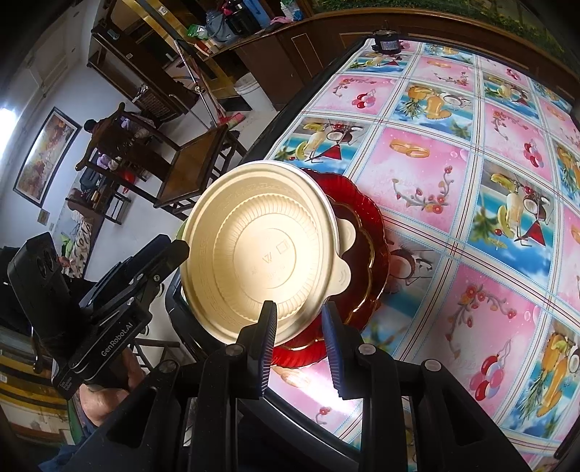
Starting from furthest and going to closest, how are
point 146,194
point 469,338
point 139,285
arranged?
point 146,194 > point 469,338 > point 139,285

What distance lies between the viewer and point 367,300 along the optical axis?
179 millimetres

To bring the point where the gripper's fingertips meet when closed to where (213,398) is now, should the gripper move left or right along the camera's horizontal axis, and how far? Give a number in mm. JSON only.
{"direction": "left", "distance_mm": 26}

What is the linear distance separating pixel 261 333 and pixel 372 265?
128mm

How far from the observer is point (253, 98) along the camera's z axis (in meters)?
1.580

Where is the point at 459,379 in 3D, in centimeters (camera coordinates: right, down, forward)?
(15.4, 12.2, 14.1)

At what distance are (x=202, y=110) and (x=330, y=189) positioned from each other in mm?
3148

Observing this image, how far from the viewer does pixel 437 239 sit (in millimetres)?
197

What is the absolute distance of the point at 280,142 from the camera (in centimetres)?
34.0

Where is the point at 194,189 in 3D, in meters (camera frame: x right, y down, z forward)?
(-0.439, -0.261, 0.873)

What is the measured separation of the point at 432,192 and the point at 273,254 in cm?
18.8

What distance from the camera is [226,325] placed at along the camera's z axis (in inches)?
6.83

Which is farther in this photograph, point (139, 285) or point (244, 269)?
point (244, 269)

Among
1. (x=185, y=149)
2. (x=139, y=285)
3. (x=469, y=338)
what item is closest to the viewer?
(x=139, y=285)

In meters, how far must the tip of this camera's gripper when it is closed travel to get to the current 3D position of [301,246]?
0.065

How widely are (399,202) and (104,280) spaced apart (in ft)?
1.072

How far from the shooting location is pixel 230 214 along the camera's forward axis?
206mm

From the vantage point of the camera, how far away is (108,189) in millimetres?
2427

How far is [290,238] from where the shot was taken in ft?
0.615

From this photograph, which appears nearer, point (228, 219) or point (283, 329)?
point (283, 329)

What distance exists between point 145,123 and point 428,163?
1.370 meters

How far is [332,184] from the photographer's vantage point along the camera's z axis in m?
0.220

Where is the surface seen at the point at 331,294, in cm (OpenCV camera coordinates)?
(2.2, 2.8, 13.5)

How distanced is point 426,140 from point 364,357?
0.286 metres

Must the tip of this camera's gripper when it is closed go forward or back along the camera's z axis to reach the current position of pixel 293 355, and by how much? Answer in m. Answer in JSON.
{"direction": "forward", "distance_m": 0.044}

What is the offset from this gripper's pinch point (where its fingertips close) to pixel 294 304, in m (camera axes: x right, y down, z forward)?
(-0.002, 0.006, 0.042)
